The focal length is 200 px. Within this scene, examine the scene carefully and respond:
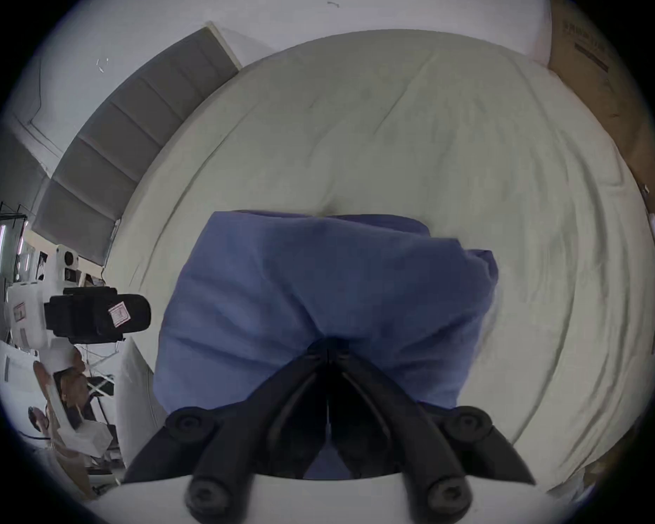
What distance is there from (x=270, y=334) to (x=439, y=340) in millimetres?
113

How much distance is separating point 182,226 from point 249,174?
0.394ft

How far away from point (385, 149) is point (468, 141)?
0.283 ft

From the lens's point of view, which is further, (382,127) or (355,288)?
(382,127)

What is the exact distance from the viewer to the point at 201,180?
0.25 metres

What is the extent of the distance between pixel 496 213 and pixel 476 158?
0.06m

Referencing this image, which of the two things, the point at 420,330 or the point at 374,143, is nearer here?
the point at 420,330

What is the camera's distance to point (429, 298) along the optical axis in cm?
11.0

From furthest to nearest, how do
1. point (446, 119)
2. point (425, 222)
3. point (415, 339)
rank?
point (446, 119)
point (425, 222)
point (415, 339)

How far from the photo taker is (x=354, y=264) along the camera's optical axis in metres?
0.13

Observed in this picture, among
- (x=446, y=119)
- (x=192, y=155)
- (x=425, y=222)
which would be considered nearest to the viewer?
(x=425, y=222)

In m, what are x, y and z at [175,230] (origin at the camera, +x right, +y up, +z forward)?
(-0.215, 0.044, 0.228)

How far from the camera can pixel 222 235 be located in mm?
168

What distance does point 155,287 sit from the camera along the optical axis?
20.7 cm

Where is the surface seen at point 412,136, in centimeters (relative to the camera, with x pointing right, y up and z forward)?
(8.2, 12.1, 15.8)

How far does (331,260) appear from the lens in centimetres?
13.3

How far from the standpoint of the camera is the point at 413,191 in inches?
5.51

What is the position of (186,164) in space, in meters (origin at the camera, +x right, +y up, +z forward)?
(-0.277, 0.191, 0.300)

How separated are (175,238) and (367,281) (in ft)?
0.84

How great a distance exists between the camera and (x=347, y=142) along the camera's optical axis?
178mm

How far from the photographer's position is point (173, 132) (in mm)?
521

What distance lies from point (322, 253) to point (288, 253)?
0.03 metres

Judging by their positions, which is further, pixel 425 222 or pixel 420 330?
pixel 425 222
